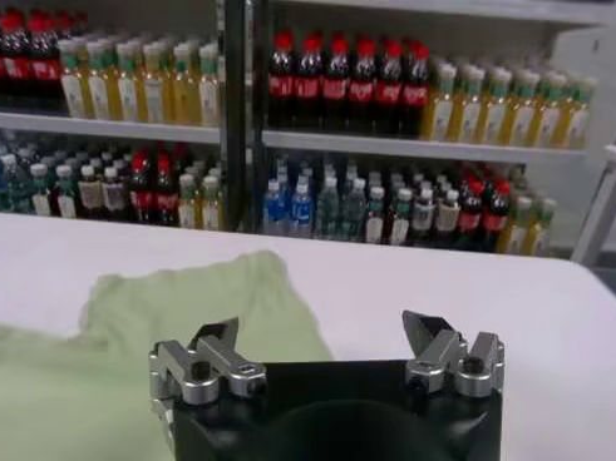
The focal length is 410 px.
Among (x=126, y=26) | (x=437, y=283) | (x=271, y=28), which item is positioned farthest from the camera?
(x=126, y=26)

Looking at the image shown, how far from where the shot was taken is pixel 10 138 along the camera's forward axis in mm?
1382

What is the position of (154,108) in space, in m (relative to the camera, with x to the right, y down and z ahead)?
(-0.416, -0.332, 1.121)

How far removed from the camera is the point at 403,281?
403mm

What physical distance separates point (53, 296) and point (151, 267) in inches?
3.26

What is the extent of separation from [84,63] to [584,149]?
54.39 inches

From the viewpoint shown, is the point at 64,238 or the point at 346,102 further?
the point at 346,102

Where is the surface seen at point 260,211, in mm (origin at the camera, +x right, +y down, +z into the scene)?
(-141, -58, 1224)

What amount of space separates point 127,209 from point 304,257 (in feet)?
3.196

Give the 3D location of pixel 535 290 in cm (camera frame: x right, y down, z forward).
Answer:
(22.6, 5.9, 40.3)

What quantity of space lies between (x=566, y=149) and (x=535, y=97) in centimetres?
17.8

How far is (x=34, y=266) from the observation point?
38.4cm

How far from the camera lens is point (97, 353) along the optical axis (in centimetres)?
29.7

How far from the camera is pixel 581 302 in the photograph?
1.273ft

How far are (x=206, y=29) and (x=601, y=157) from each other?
47.14 inches

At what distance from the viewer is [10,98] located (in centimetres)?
113.8

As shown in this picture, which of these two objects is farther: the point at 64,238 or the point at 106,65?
the point at 106,65

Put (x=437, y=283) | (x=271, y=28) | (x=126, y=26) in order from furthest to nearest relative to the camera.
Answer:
(x=126, y=26), (x=271, y=28), (x=437, y=283)

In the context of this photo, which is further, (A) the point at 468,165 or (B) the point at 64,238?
(A) the point at 468,165

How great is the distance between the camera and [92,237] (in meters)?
0.437

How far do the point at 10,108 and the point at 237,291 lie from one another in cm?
114.8

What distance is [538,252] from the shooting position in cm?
122.6

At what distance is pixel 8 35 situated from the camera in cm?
106.6
